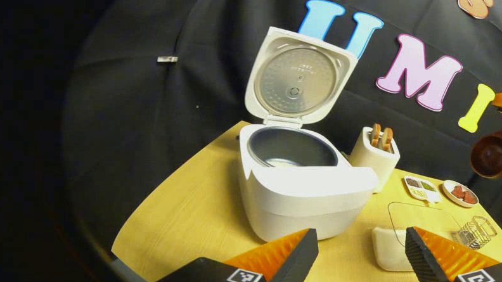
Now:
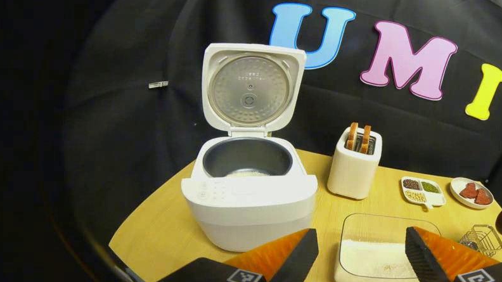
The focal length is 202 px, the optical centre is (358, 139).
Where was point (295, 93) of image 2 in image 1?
[338, 91]
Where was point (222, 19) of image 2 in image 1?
[250, 2]
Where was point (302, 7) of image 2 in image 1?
[336, 6]
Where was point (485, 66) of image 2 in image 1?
[481, 86]
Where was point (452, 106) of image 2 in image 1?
[448, 118]
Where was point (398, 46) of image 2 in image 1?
[414, 59]
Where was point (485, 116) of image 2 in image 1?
[473, 129]
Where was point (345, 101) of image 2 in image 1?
[359, 103]
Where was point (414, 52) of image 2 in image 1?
[426, 66]
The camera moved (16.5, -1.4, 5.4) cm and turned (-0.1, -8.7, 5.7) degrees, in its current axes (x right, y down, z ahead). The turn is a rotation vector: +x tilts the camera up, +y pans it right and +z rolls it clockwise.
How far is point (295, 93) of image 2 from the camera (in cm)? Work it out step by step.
Same point in image 1: (338, 91)
Lens distortion: too large to triangulate
Depth ≈ 46.4 cm
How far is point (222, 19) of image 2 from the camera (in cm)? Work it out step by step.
Same point in image 1: (250, 2)
Lens distortion: too large to triangulate
Depth ≈ 56.5 cm
